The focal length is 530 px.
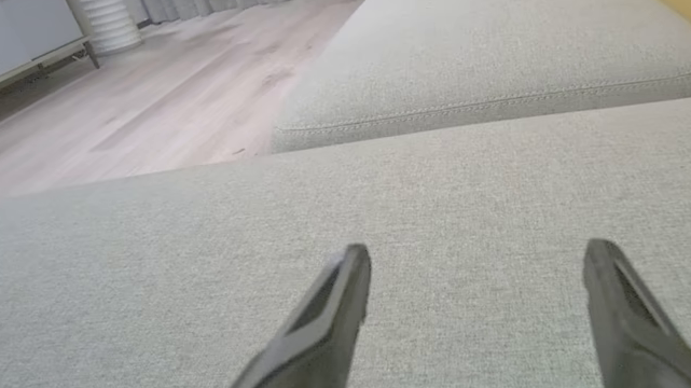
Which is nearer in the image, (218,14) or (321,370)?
(321,370)

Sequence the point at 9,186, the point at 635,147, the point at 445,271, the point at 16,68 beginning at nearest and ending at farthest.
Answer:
the point at 445,271 < the point at 635,147 < the point at 9,186 < the point at 16,68

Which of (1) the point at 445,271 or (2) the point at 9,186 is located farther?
(2) the point at 9,186

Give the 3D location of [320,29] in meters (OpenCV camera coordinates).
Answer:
(-0.110, -0.806, 2.740)

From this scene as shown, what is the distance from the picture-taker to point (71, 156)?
1.86 m

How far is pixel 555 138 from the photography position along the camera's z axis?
348mm

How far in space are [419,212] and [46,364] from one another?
0.621ft

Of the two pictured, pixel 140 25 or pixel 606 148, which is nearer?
pixel 606 148

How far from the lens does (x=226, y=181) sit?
1.380 ft

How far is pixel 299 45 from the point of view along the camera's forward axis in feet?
8.18

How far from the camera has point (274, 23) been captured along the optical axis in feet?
10.34

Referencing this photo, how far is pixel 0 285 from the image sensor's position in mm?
359

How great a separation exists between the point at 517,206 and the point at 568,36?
1.346 feet

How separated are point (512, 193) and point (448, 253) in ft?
0.21

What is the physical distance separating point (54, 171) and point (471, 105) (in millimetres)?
1567

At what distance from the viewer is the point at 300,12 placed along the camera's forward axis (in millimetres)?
3242

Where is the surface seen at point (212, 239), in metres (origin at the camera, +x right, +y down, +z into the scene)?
(-0.074, 0.027, 0.330)

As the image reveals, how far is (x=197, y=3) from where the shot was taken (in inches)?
154.26

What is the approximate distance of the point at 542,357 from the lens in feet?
0.62

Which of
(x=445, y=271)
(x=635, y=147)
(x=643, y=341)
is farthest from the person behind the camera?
(x=635, y=147)

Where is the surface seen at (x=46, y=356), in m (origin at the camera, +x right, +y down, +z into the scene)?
(-0.136, 0.076, 0.278)

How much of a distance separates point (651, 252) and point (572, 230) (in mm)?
40

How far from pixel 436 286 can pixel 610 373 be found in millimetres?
162
